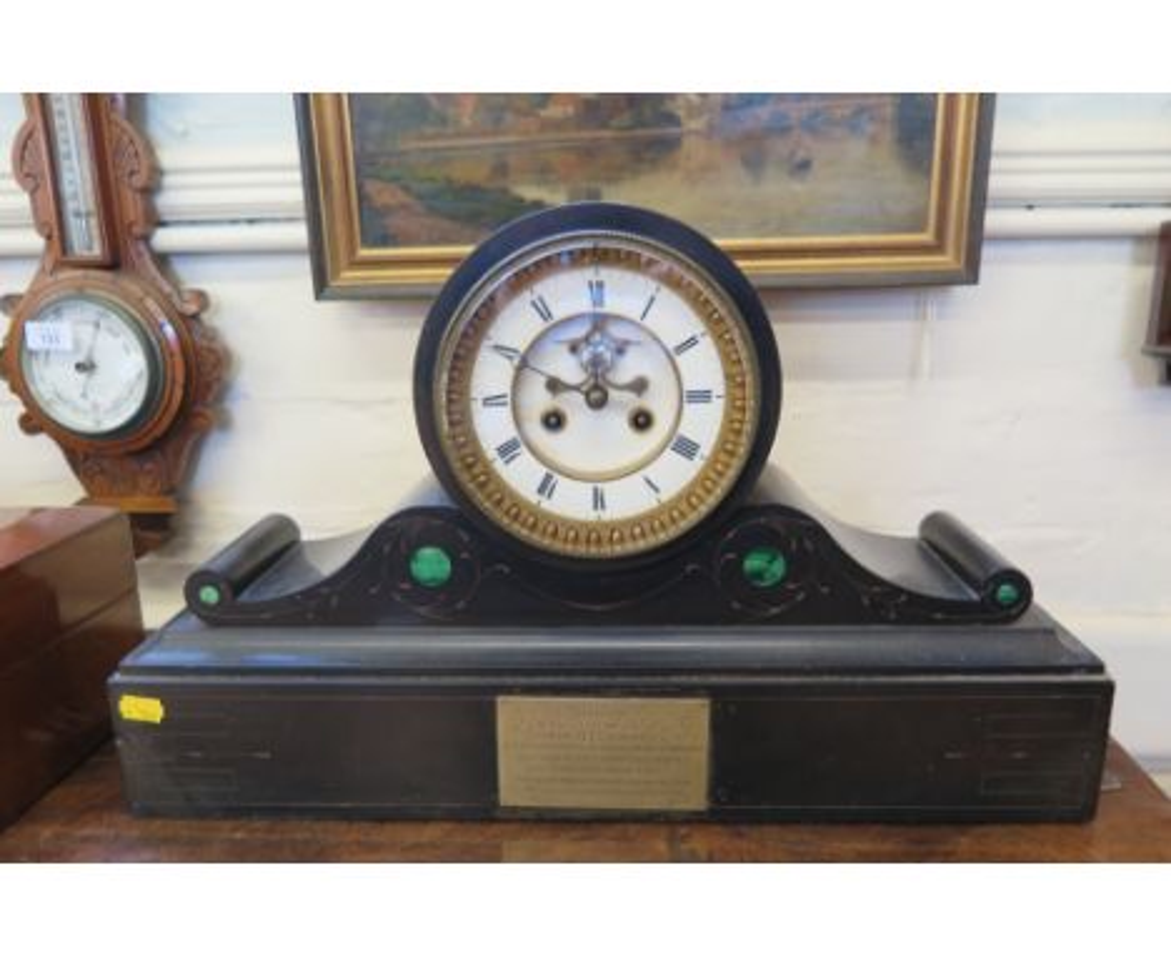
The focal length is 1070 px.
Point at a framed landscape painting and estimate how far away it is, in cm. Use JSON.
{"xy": [649, 158], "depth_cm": 69.3}
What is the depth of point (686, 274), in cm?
53.4
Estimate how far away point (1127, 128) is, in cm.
69.8
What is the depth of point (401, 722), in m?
0.55
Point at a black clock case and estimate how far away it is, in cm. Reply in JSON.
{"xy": [764, 676], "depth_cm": 54.3}
